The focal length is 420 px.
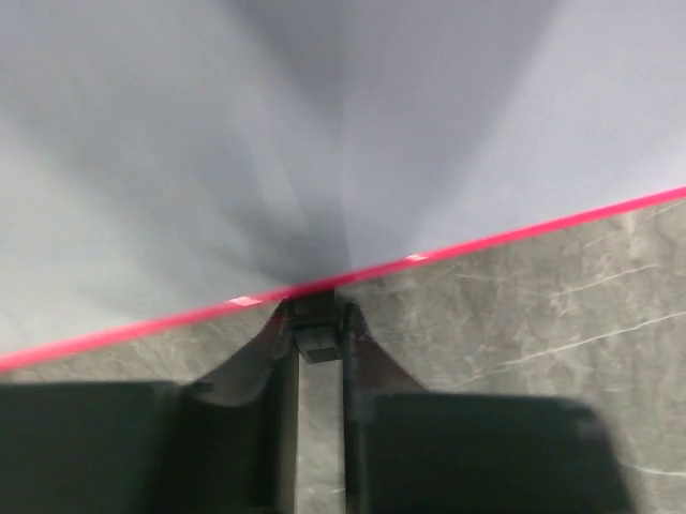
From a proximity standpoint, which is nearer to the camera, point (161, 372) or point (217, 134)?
point (217, 134)

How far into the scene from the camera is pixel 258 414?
6.0cm

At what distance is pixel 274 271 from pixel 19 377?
11.3 cm

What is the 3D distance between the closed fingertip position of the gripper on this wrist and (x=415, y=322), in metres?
0.034

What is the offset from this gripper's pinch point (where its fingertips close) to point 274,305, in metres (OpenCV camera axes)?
(-0.018, -0.001, 0.004)

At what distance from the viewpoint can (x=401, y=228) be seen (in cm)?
14.5

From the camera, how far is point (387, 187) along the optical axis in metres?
0.140

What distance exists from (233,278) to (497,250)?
0.094m

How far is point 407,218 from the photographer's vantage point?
144mm

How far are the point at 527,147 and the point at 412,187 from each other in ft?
0.131

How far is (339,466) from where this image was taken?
6.95 inches

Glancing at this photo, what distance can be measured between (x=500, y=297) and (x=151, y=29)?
145 mm

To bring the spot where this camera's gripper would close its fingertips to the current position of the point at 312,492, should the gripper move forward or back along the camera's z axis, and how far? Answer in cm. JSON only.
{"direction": "forward", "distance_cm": 3.2}

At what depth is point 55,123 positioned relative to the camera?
0.135 m

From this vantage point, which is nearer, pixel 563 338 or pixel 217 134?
pixel 217 134

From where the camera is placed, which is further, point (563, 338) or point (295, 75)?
point (563, 338)

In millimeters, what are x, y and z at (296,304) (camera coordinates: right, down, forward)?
(-15, 15, 136)

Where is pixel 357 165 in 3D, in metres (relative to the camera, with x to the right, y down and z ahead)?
(0.005, -0.031, 0.138)

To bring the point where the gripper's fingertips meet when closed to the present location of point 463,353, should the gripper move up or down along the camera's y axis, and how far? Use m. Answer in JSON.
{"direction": "down", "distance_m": 0.018}

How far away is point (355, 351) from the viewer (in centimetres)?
9.6

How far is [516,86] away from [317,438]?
5.88 inches

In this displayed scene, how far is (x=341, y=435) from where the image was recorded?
0.171 meters

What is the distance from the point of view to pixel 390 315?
154mm

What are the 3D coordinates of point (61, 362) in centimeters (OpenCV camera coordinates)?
(-10.9, 4.0, 16.1)

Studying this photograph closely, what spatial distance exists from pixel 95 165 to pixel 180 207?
0.101 ft
